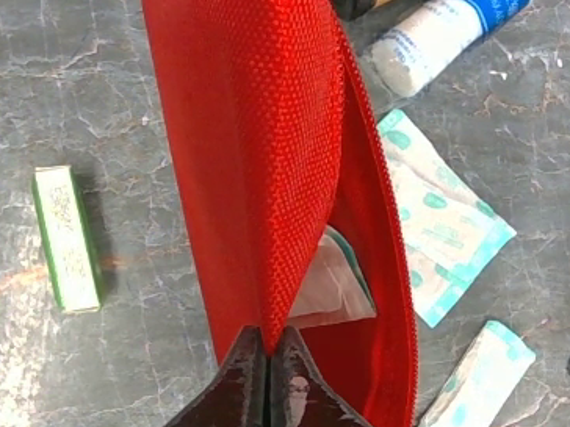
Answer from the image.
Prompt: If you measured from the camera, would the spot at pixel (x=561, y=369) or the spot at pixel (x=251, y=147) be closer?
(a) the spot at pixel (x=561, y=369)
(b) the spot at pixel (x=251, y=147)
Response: (b) the spot at pixel (x=251, y=147)

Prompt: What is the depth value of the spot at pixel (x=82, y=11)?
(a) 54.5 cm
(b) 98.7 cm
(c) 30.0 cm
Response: (c) 30.0 cm

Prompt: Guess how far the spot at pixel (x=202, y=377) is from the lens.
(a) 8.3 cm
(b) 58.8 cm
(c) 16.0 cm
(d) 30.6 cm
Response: (d) 30.6 cm

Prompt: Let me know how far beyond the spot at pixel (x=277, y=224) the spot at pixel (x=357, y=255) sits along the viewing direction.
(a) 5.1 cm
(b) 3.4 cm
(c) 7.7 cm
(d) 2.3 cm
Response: (a) 5.1 cm

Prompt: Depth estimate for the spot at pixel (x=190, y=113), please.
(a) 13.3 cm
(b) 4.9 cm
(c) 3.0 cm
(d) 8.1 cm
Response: (a) 13.3 cm

